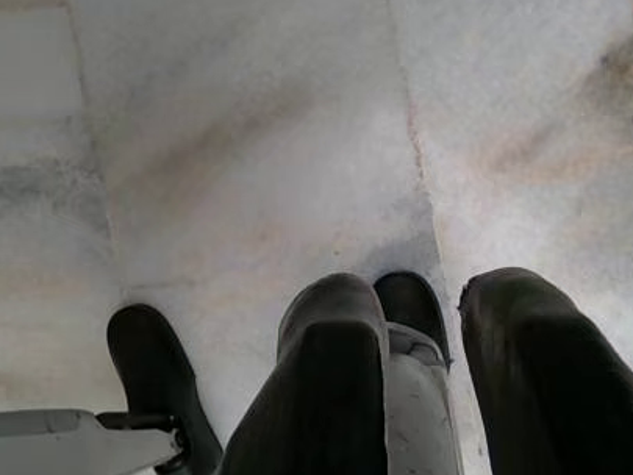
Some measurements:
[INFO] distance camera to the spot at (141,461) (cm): 51.1
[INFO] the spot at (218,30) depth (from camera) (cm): 64.0
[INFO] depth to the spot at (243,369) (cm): 64.5
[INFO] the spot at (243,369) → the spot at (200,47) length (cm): 32.9
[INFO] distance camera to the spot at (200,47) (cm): 64.4
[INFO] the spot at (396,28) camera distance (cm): 60.9
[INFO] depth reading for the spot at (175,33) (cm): 64.8
